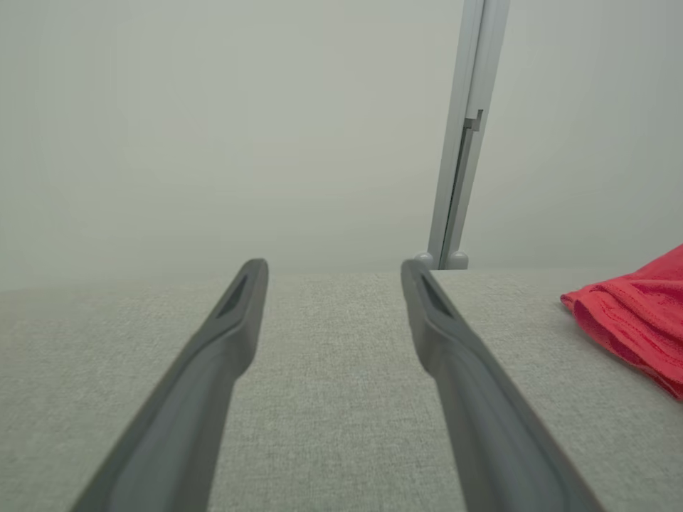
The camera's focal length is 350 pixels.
Query: Tell me how far into the scene the spot at (x=343, y=281) sits, measured from the camera. Use centimetres.
Result: 35.0
Query: Tell me how far into the scene the spot at (x=40, y=195) sits, measured from the camera. Use centimetres.
Result: 56.3
Query: Tell me how far into the scene the spot at (x=68, y=354) sits, measured from the camera. Use centimetres.
Result: 24.7
Query: Tell me how far into the scene the spot at (x=215, y=187) sits, measured from the camera. Use centimetres.
Result: 58.0
Query: Tell me how far into the scene the spot at (x=200, y=389) sits, measured from the camera. Use centimetres.
Result: 6.8
